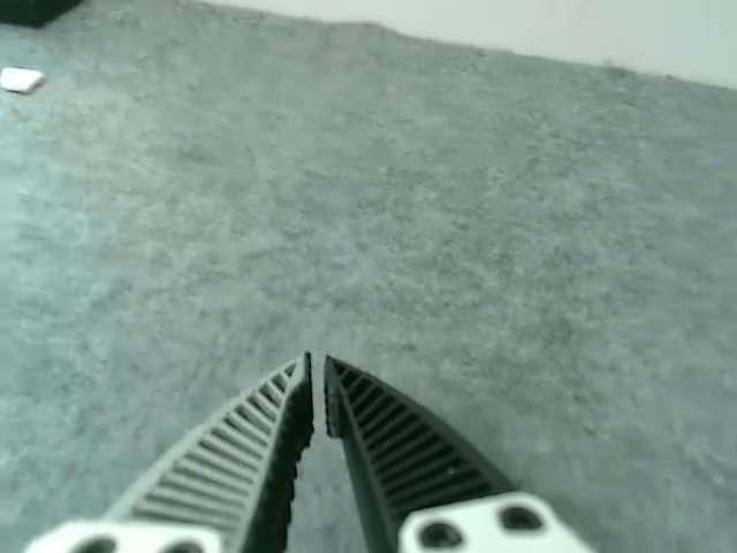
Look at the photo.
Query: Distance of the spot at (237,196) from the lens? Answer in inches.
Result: Approx. 10.0 in.
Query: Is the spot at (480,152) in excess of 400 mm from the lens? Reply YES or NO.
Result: NO.
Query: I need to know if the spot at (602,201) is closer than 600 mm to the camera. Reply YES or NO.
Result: YES.
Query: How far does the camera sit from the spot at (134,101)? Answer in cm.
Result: Approx. 29.1 cm.
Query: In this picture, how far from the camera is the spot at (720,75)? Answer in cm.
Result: Approx. 35.9 cm.
